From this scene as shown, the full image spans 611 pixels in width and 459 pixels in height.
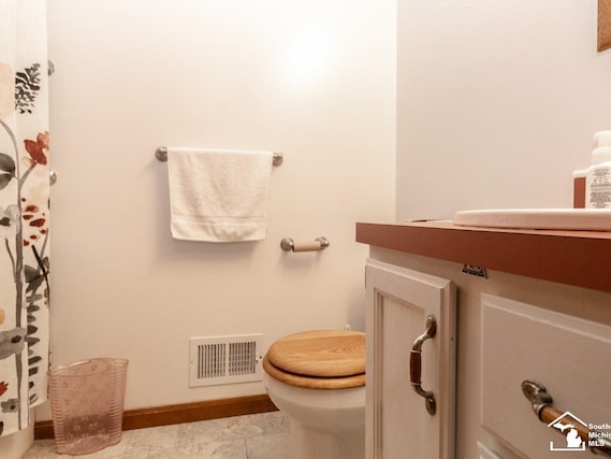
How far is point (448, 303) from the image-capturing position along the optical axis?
1.67 feet

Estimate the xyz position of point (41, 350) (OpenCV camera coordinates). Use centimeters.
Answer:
(-90, 41, 131)

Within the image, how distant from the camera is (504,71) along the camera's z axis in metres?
1.09

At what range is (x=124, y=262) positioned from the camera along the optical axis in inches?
58.3

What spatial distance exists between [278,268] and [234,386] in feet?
1.69

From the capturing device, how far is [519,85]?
1036 millimetres

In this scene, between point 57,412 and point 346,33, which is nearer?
point 57,412

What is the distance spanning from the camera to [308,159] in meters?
1.67

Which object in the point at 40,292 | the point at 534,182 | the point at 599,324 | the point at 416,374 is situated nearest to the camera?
the point at 599,324

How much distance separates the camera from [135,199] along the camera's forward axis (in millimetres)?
1491

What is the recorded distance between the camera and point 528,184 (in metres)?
0.99

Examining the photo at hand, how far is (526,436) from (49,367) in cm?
152

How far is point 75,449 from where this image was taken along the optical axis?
1341 mm

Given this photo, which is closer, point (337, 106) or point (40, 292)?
point (40, 292)

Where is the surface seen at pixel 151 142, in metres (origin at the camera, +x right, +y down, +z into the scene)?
(-0.60, -0.34, 1.50)

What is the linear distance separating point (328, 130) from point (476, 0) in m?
0.70

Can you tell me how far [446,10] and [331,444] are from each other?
148 cm

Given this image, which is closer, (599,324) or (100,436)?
(599,324)

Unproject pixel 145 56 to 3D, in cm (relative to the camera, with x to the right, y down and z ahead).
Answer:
(-62, -66, 149)

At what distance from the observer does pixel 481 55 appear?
1188 millimetres

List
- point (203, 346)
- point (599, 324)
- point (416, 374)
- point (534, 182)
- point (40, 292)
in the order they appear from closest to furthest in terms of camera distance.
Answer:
1. point (599, 324)
2. point (416, 374)
3. point (534, 182)
4. point (40, 292)
5. point (203, 346)

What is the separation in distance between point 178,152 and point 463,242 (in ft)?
4.05

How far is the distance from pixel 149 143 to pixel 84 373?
89 centimetres
